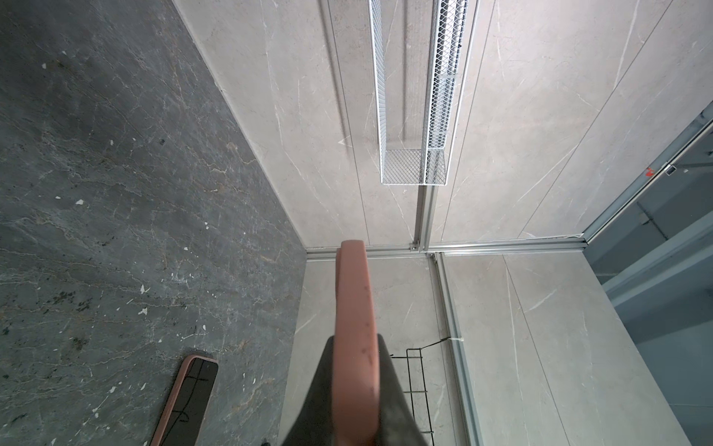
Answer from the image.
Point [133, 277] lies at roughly 0.29 m from the camera.
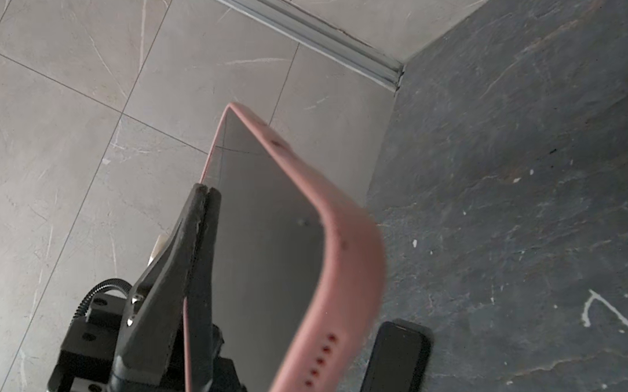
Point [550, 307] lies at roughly 0.37 m from the camera.
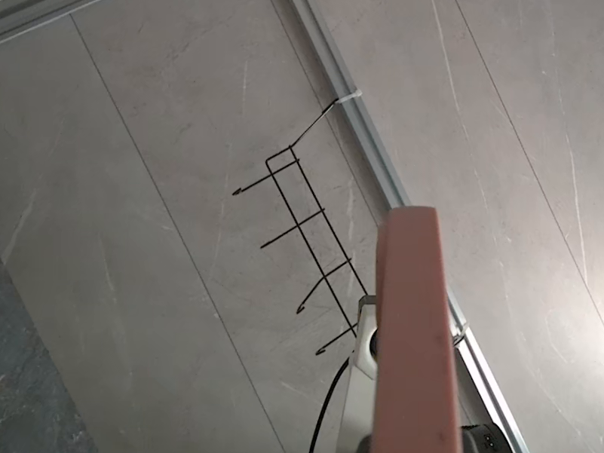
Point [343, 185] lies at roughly 0.75 m from the camera.
